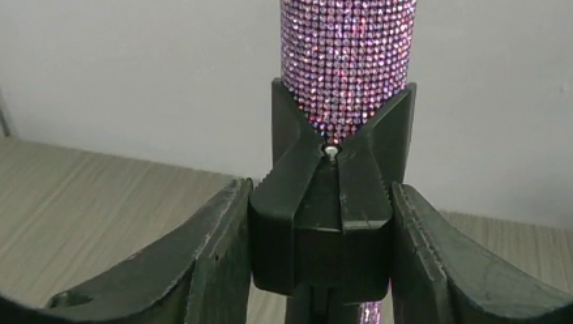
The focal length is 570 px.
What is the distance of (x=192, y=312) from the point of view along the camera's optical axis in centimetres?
7.8

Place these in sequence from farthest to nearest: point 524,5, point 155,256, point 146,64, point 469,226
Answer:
point 146,64
point 469,226
point 524,5
point 155,256

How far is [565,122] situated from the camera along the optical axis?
1.722 feet

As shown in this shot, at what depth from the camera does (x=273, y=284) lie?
0.130 meters

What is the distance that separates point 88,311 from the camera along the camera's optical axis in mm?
65

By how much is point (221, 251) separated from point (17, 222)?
543 mm

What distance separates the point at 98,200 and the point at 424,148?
1.123ft

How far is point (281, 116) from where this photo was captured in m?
0.168

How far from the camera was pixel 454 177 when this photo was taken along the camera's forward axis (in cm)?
59.3

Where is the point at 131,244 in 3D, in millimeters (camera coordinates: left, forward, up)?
(145, 550, -77)

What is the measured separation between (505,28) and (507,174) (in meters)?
0.165

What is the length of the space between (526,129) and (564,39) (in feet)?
0.329

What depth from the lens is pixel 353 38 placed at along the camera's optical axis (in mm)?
149

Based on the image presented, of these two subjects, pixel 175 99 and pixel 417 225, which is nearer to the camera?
pixel 417 225

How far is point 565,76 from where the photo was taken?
1.631 feet

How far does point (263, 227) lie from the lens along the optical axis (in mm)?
127

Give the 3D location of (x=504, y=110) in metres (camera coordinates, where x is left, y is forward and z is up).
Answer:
(-0.213, 0.534, 0.050)

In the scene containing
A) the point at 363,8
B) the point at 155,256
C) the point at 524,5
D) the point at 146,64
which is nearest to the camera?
the point at 155,256

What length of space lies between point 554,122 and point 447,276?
508 millimetres

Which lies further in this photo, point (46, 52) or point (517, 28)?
point (46, 52)

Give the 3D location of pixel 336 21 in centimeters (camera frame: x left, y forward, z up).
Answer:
(-1.3, 14.8, 3.7)

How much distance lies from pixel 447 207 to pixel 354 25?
0.505 m

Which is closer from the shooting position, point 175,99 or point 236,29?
point 236,29
